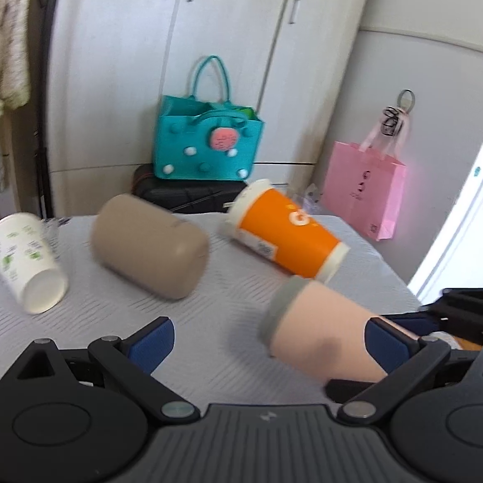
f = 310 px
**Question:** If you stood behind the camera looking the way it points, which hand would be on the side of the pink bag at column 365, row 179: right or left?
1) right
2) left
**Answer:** 1)

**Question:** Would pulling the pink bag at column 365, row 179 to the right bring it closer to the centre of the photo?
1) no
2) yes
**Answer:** 1)

